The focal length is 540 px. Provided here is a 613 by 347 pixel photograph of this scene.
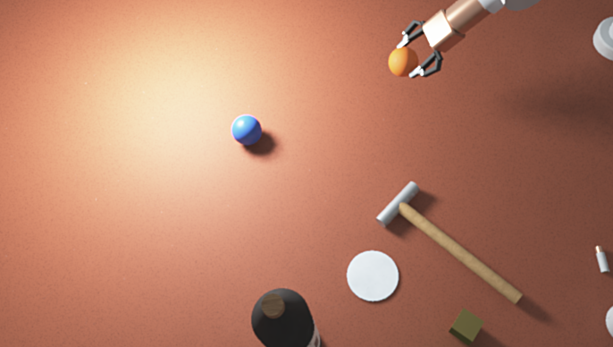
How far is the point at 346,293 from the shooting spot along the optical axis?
104.2 centimetres

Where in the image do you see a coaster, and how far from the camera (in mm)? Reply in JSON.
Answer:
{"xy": [373, 275], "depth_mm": 1048}

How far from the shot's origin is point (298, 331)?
0.778 m

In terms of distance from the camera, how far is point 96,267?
1119 mm

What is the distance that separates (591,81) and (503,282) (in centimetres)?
54.4

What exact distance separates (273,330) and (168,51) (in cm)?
85.8

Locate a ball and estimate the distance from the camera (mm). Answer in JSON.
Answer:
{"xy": [247, 130], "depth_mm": 1164}

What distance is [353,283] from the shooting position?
104.5cm

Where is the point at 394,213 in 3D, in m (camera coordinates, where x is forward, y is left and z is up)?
(1.084, -0.178, -0.081)

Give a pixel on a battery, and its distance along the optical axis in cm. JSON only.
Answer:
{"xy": [601, 259], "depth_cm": 100.7}

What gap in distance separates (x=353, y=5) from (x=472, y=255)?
715 mm

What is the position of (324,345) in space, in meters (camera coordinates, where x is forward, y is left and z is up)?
(1.002, -0.034, -0.319)

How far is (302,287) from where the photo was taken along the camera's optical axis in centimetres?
105.6

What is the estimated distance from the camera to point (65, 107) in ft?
4.319

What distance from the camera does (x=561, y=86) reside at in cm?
120.8

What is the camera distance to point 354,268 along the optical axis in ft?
3.473
